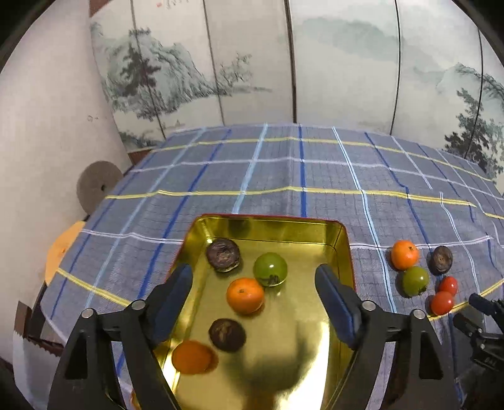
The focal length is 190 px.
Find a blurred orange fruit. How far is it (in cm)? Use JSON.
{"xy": [192, 357], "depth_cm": 13.0}
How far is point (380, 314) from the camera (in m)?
0.062
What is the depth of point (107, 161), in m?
1.276
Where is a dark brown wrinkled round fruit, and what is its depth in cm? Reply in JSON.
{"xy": [223, 254], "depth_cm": 21.4}
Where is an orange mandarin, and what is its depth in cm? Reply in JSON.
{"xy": [245, 295], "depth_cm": 17.4}
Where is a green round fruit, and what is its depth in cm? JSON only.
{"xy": [270, 269], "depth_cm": 18.9}
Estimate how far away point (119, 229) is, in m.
0.298
